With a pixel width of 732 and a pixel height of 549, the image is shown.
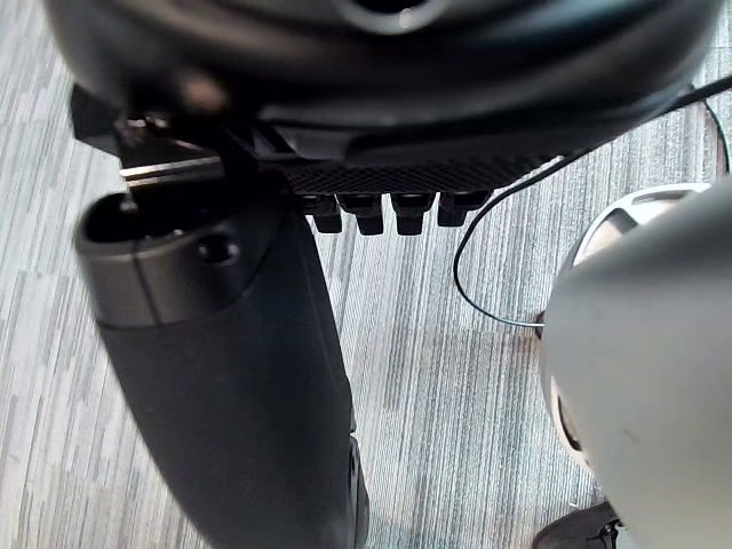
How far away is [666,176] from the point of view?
581 mm

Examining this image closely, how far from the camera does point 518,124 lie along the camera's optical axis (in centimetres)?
4.5

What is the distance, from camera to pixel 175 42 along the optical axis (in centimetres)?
3.9

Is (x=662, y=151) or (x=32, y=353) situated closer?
(x=662, y=151)

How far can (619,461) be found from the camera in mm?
142

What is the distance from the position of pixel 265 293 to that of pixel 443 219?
9.2 cm

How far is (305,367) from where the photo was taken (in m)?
0.06

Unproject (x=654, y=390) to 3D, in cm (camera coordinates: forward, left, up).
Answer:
(12.3, -10.0, -4.0)

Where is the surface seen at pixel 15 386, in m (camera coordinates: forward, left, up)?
(0.981, 1.021, -0.309)

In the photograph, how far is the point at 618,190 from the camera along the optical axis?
0.60 m

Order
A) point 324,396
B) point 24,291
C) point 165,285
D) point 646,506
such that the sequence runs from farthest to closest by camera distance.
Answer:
point 24,291 > point 646,506 > point 324,396 > point 165,285

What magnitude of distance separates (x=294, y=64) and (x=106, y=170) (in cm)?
126.6

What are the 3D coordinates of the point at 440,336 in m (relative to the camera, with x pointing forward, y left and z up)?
(0.650, -0.127, -0.109)

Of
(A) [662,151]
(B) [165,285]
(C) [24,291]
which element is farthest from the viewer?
(C) [24,291]

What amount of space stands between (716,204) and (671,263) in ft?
0.07

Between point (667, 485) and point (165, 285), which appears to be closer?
point (165, 285)

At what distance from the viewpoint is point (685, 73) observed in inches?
2.13

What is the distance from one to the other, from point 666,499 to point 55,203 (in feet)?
4.78

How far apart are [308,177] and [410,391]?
63.4cm

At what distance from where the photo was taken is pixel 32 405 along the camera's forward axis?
3.108ft

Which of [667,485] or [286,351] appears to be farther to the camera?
[667,485]

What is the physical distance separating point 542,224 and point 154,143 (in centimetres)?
67.2

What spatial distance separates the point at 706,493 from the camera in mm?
105
